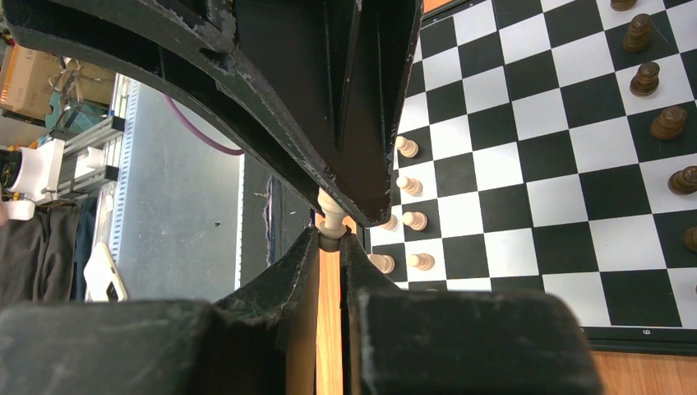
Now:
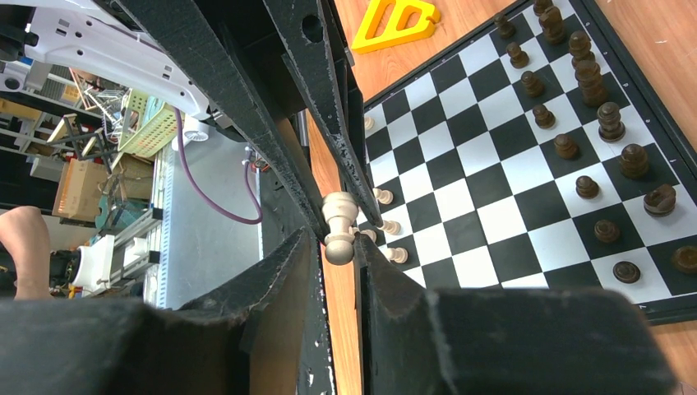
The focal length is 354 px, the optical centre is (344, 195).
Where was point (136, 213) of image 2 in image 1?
[93, 118]
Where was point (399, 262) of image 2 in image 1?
[417, 229]
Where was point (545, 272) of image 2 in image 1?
[602, 272]
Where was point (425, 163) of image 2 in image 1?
[466, 115]
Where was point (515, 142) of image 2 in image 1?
[594, 108]
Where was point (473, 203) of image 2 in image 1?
[523, 175]
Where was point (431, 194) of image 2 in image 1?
[469, 155]
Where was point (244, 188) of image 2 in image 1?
hidden
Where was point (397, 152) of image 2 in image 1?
[431, 96]
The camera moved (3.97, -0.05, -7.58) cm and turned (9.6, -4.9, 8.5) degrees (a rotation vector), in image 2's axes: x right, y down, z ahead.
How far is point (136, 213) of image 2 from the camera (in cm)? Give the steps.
Same point in image 1: (93, 118)
Lens distortion: small
Without the rotation = (93, 118) rotated by (-9.6, 4.9, -8.5) degrees = (135, 214)
Parallax in x = 135 - 136 = -1 px, too small to triangulate
Depth ≈ 284.7 cm
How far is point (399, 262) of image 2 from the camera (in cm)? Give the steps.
Same point in image 1: (417, 229)
Lens distortion: small
Without the rotation = (417, 229) rotated by (-9.6, 4.9, -8.5) degrees = (461, 277)
Parallax in x = 461 - 399 = 62 px
Pixels from centre = 461 - 344 = 117 px
Depth = (focal length · move right - pixels from centre · move ahead) / parallax = (354 · 3.97 - 117 · (-7.58)) / 62 = (1405.38 - (-886.86)) / 62 = 2292.24 / 62 = 37.0 cm
